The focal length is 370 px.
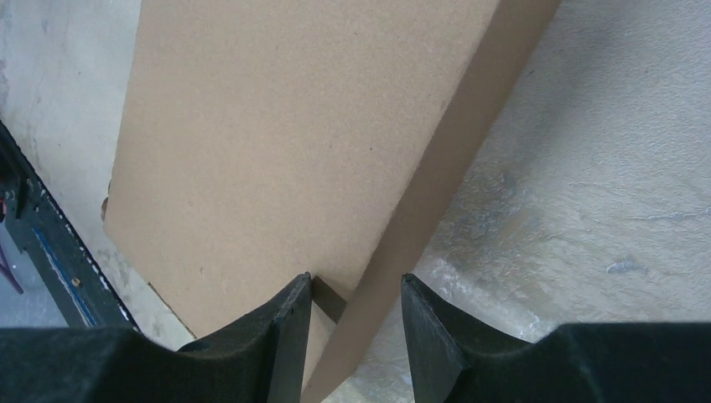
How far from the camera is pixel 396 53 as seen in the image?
0.120m

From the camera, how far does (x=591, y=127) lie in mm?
145

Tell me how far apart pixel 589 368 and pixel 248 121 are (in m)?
0.153

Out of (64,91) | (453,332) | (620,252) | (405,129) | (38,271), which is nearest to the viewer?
(453,332)

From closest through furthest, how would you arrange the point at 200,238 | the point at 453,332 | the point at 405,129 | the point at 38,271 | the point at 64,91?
the point at 453,332
the point at 405,129
the point at 200,238
the point at 64,91
the point at 38,271

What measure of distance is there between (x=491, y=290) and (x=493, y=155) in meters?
0.063

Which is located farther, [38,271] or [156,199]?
[38,271]

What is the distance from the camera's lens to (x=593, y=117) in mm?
144

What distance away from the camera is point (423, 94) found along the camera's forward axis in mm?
116

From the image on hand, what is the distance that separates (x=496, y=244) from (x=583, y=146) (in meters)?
0.055

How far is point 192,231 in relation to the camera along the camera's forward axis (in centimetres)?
18.9

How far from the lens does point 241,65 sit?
15.7 centimetres

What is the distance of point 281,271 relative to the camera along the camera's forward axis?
0.157 m

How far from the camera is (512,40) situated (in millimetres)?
127

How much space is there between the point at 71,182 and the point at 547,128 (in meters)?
0.482

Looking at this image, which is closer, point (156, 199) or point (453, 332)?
point (453, 332)

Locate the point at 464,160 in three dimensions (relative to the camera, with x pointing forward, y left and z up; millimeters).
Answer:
(159, -45, 19)

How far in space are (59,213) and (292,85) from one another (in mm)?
449

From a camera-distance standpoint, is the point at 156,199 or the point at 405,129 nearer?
the point at 405,129

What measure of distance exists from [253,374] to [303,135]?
3.66 inches

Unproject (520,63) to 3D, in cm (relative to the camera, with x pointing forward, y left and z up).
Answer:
(14.7, -6.5, 5.8)

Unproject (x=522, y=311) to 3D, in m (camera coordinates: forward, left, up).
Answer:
(0.166, -0.074, -0.049)

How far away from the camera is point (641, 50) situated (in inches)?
5.27
